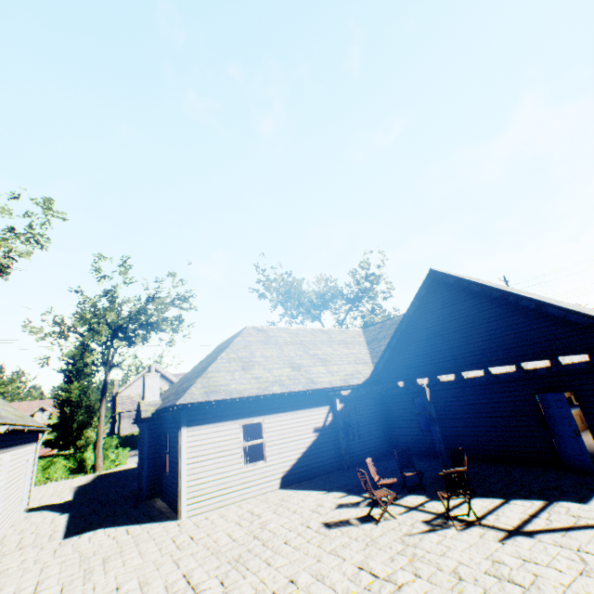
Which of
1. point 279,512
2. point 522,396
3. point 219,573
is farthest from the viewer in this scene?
point 522,396

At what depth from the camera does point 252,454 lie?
11.5 m

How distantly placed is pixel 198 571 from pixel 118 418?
2009 inches

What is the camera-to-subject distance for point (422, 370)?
45.2ft

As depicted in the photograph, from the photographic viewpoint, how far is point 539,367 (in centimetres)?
764

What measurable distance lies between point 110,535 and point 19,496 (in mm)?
6517

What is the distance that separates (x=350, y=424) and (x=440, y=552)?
8978mm

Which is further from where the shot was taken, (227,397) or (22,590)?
(227,397)

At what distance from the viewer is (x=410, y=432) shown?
14.0m

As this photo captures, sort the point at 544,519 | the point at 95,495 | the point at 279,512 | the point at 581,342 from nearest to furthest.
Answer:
1. the point at 544,519
2. the point at 279,512
3. the point at 581,342
4. the point at 95,495

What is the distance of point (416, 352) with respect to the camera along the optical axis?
1414cm

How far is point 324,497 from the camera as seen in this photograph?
9.63m

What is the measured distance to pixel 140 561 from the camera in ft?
22.5

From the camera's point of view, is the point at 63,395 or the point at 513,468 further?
the point at 63,395

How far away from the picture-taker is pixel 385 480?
8.66 meters

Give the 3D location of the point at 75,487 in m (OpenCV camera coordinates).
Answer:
(-12.80, 11.03, 17.17)

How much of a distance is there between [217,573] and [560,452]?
10.7m

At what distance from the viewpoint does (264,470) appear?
1120cm

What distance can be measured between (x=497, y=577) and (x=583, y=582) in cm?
110

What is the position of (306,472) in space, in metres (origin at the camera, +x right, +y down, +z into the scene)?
(0.40, 7.14, 12.06)

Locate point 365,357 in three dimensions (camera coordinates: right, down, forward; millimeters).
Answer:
(4221, 3761, 18375)

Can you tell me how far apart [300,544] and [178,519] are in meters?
4.85

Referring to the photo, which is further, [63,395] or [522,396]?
[63,395]
